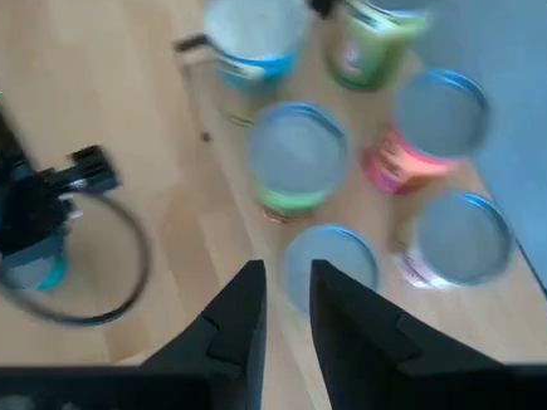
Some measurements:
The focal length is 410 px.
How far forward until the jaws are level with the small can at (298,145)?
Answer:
16.6 centimetres
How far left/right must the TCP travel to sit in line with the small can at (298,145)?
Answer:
right: 2.5 centimetres
